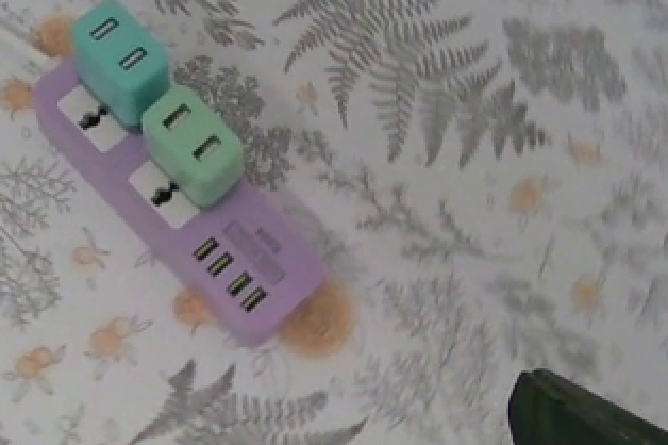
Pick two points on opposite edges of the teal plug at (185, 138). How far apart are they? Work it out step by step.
True size ≈ 4.8 cm
Edges: (153, 103), (231, 188)
Size in the image = √((231 - 153)² + (188 - 103)²) = 115 px
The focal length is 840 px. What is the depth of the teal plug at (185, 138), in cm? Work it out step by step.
Distance = focal length × true size / size in the image = 840 × 4.8 / 115 = 35.1 cm
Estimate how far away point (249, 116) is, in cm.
42.9
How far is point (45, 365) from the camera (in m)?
0.39
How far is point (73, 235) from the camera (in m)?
0.40
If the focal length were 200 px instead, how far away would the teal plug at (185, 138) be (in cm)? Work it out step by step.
Distance = focal length × true size / size in the image = 200 × 4.8 / 115 = 8.3 cm
